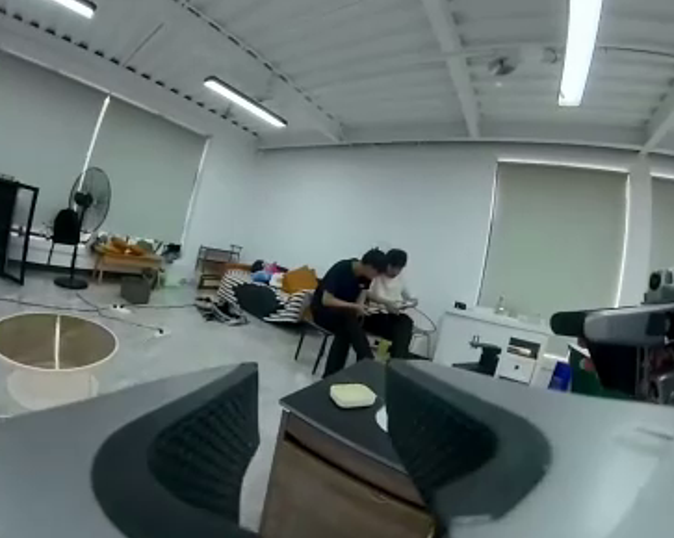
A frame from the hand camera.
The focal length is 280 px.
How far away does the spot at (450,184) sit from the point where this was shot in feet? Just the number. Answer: 11.1
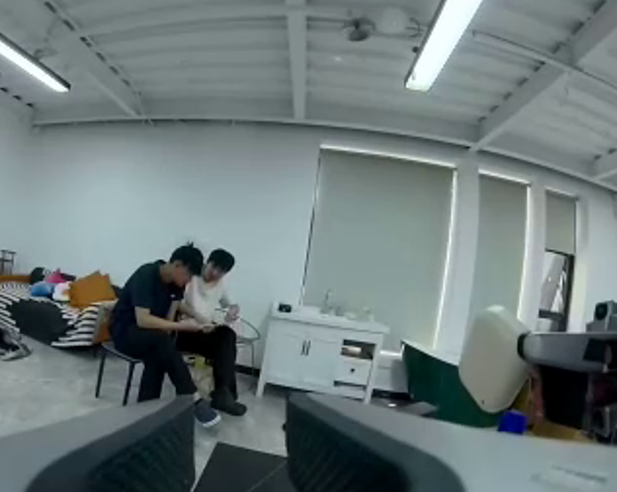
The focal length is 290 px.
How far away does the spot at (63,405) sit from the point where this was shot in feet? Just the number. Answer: 4.6
